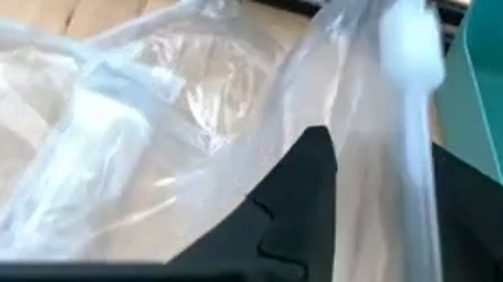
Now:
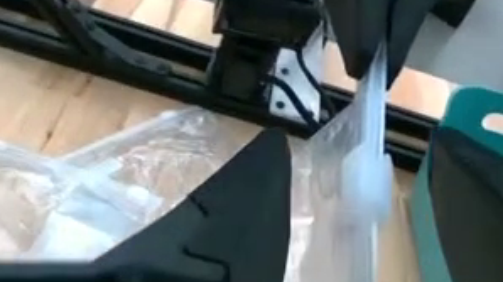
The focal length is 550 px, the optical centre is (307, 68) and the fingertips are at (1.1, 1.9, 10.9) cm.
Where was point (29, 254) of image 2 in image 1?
[58, 128]
